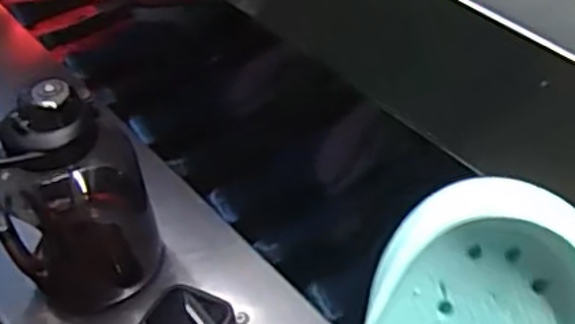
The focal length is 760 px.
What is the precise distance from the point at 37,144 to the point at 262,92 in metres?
0.436

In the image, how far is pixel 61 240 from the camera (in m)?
0.761

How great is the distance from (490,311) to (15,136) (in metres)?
0.503

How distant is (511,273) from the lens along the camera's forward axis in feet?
0.810

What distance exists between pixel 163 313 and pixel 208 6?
53.6 centimetres

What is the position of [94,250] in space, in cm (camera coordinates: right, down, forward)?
(-18.9, 8.7, 75.7)

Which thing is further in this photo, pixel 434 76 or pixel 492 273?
pixel 434 76

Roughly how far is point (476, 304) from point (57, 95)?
1.613 ft

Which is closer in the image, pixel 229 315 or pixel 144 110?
pixel 229 315

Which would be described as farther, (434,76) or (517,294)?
(434,76)

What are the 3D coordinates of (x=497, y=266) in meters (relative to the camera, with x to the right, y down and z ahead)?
(0.070, 0.035, 0.248)

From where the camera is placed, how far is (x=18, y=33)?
1.235m

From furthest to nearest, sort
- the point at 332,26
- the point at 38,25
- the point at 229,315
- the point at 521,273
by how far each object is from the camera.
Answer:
1. the point at 38,25
2. the point at 229,315
3. the point at 332,26
4. the point at 521,273

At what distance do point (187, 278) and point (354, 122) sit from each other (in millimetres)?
286

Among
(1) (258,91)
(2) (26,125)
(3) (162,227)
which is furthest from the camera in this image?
(1) (258,91)

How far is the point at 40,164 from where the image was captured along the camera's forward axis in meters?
0.651

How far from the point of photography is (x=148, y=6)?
1.147 metres

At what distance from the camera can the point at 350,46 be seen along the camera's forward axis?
0.460m

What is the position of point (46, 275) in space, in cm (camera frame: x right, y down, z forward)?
(-23.7, 11.3, 76.4)

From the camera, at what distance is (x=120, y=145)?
731 mm

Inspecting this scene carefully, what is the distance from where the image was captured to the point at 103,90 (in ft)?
3.612

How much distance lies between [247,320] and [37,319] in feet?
0.685

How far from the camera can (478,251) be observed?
24.9cm
